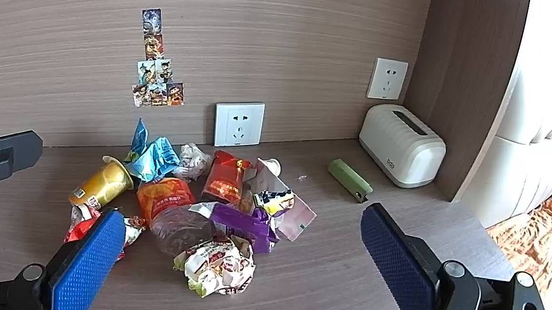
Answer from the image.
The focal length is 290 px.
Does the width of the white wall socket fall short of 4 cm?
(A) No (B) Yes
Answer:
(A)
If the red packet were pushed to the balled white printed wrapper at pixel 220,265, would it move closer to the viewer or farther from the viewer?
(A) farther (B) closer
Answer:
(B)
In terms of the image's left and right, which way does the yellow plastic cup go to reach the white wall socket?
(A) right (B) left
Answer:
(A)
